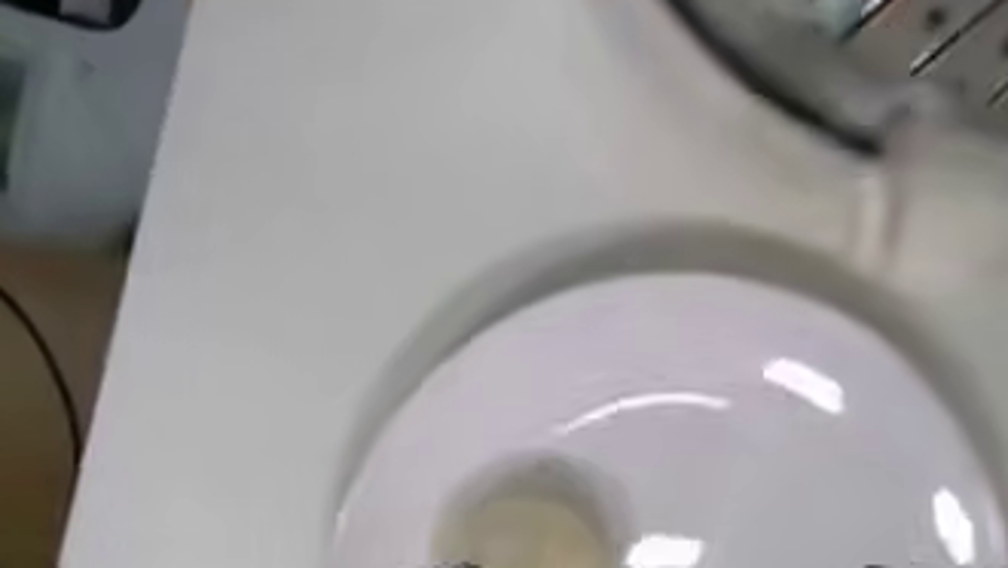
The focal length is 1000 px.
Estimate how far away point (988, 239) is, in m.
0.47
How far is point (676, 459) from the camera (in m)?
0.46
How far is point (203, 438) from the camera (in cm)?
44.4
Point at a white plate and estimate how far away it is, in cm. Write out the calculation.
Pixel: (771, 453)
Opposite edges: (360, 468), (990, 483)
Span in the image = √((990 − 360)² + (483 − 468)²) = 630 px
Real span ≈ 28.2 cm
Distance = focal length × real span ÷ span in the image = 1000 × 28.2 ÷ 630 = 44.8 cm
